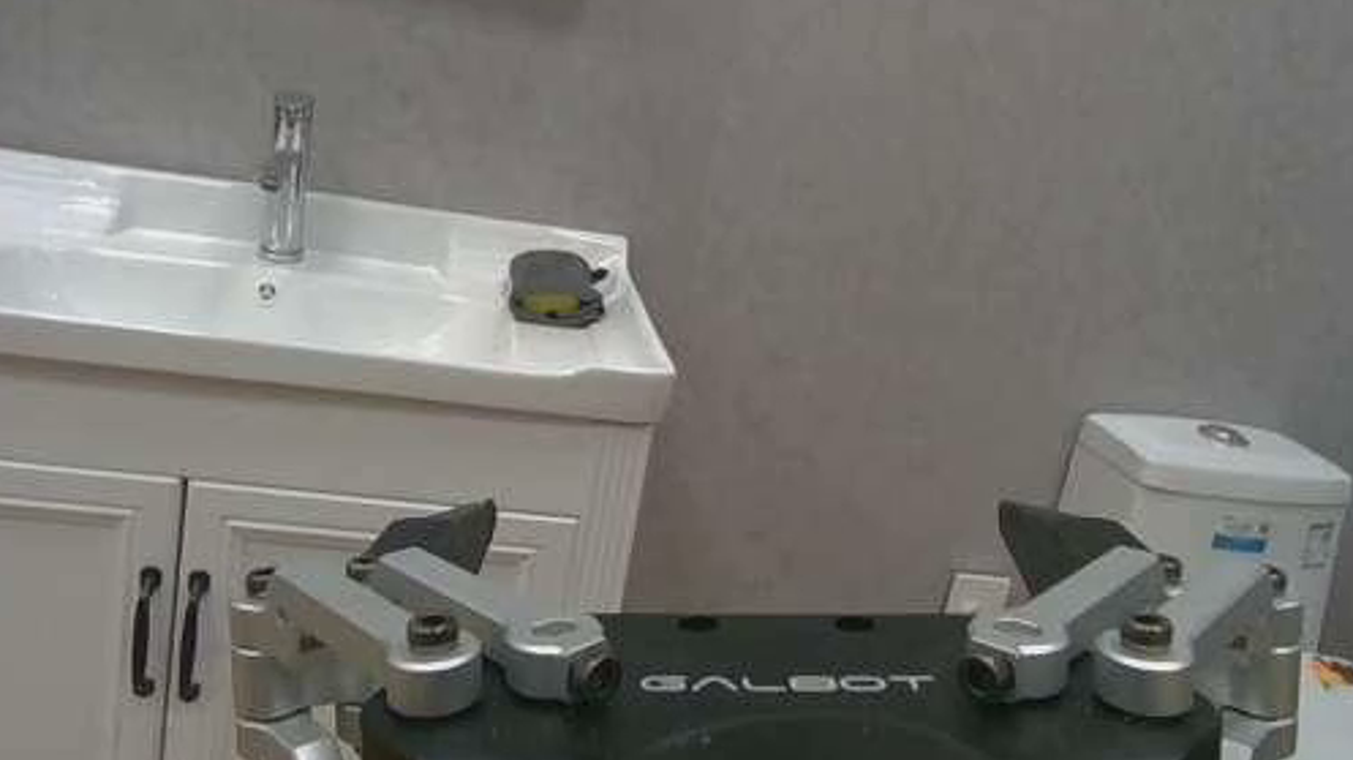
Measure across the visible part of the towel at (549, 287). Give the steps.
Physical size ≈ 9.9 cm
Edge pixels: (511, 284), (600, 291)
Size in the image = √((600 − 511)² + (291 − 284)²) = 89 px
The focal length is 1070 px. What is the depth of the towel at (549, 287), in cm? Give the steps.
Distance = focal length × physical size / size in the image = 1070 × 9.9 / 89 = 119.0 cm
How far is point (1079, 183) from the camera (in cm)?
143.4
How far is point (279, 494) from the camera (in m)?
0.89
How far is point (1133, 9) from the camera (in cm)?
138.4
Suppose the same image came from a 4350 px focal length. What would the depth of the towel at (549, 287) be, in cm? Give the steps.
Distance = focal length × physical size / size in the image = 4350 × 9.9 / 89 = 483.9 cm
